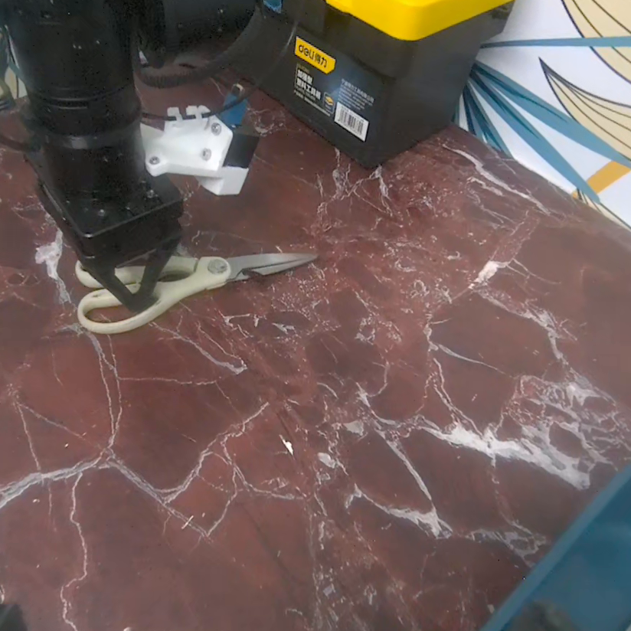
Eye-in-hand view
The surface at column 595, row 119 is 2.2 in above the table.
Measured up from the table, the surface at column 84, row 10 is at 8.1 in.
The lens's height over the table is 12.3 in.
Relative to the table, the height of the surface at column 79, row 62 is 7.3 in.
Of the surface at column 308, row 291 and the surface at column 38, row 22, the surface at column 308, row 291 is lower.
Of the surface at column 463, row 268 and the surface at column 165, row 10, the surface at column 463, row 268 is lower.
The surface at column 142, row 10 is 7.8 in above the table.
